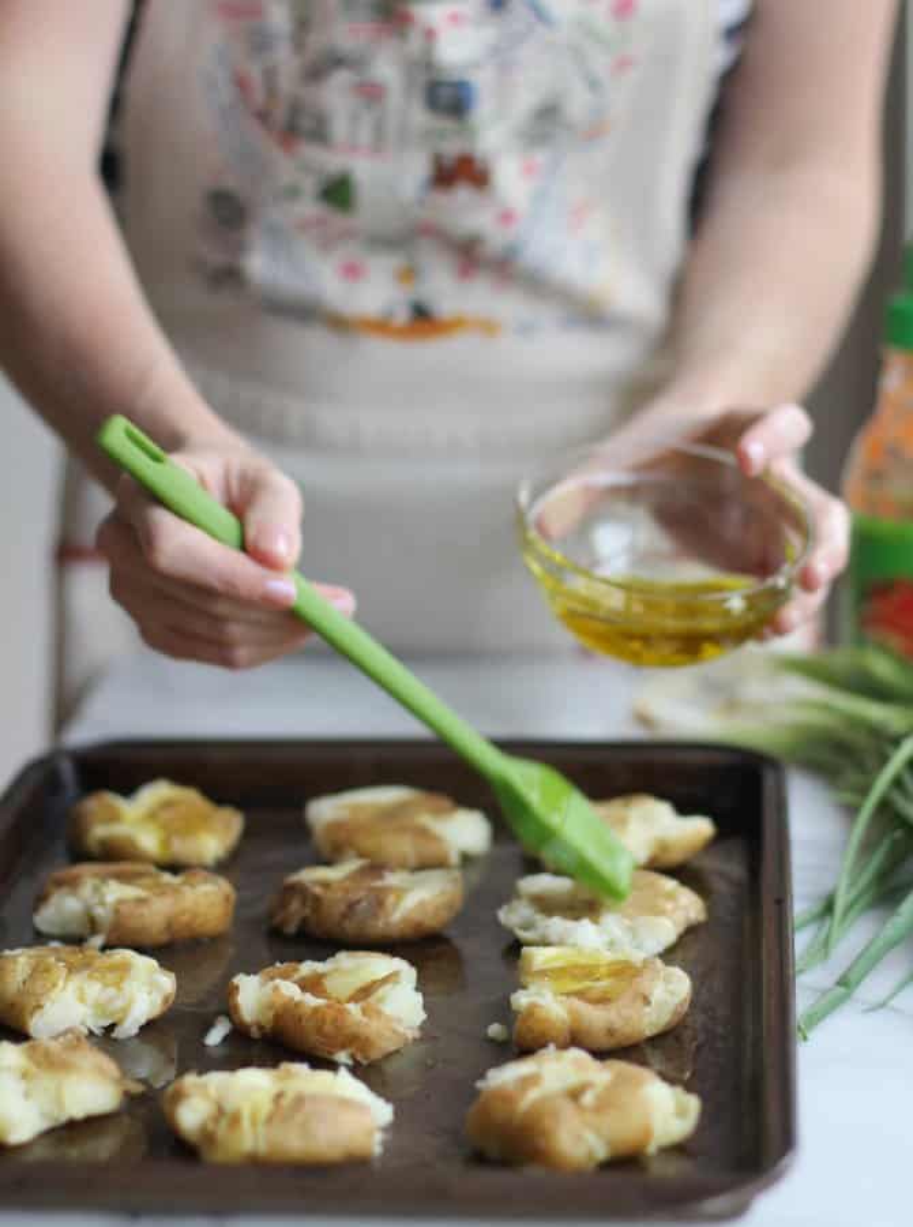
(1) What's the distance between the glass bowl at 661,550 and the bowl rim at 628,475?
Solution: 28 mm
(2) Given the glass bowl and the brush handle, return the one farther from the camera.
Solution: the glass bowl
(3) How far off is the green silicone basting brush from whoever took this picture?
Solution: 887 mm
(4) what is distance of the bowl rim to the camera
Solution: 1008 mm
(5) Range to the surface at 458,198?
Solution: 1099 mm
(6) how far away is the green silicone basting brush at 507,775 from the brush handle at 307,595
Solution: 84 mm
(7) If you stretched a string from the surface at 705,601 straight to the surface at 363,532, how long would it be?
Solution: 270 mm
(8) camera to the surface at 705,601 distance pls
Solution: 921 mm
